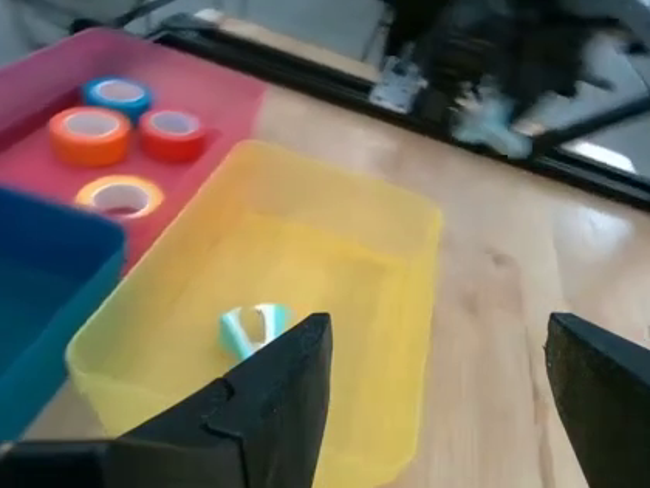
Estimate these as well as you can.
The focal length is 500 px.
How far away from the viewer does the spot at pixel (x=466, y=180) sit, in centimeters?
60.3cm.

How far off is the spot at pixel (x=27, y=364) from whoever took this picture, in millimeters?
259mm.

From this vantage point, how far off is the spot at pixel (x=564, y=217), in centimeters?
59.2cm.

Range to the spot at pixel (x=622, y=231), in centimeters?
59.8cm.

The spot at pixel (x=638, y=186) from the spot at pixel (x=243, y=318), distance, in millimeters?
600mm.

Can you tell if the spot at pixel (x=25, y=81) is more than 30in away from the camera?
No.

